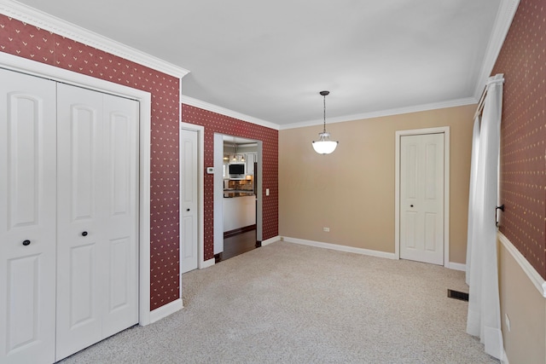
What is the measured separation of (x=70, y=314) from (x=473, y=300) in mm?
3440

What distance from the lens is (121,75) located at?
92.5 inches

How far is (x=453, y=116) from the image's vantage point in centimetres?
403

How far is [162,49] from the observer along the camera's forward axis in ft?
7.76

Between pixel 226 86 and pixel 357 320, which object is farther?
pixel 226 86

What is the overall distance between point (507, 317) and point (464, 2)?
7.26 feet

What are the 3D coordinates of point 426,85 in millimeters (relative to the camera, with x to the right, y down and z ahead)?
(1929, -1214, 3299)

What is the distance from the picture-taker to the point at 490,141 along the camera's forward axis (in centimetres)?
211

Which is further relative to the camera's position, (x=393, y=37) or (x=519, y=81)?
(x=393, y=37)

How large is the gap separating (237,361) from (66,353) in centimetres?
135

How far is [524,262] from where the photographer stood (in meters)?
1.51

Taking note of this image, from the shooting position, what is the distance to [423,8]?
180 cm

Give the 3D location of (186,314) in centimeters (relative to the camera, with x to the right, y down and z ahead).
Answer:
(-90, 138, 272)

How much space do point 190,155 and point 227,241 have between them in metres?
2.52

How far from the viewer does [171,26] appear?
6.64 ft

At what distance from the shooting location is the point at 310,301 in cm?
302

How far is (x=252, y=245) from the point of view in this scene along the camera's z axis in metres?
5.43

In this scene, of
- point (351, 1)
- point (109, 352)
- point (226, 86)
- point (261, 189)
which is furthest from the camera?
point (261, 189)

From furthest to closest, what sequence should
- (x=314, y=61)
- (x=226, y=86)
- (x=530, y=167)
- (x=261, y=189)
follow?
(x=261, y=189), (x=226, y=86), (x=314, y=61), (x=530, y=167)

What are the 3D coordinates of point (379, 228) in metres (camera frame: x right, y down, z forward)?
(1.90, 0.83, 4.70)

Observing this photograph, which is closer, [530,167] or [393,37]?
[530,167]

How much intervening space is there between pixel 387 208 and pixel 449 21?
3225mm

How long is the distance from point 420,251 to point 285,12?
4.18m
